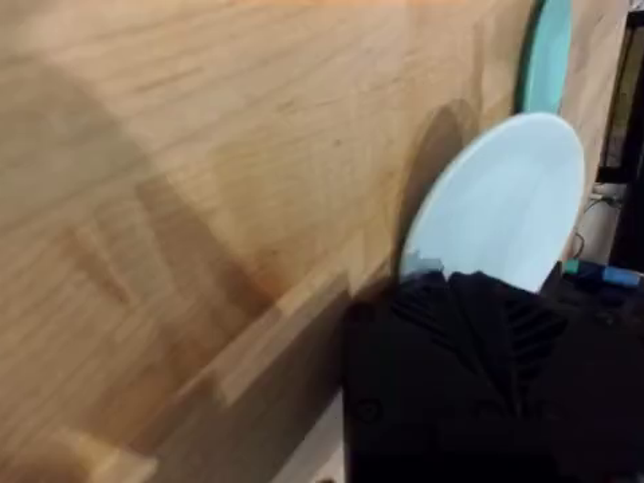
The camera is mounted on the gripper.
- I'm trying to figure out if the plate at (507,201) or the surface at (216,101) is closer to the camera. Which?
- The surface at (216,101) is closer.
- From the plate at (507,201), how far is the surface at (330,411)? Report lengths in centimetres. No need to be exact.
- I'd say 11 centimetres.
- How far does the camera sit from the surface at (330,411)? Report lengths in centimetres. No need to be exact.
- I'd say 17 centimetres.
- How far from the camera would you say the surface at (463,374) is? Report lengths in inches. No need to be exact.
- 5 inches, roughly.
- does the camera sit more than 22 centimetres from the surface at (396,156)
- No
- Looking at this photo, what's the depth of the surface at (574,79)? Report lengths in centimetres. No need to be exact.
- 47 centimetres.
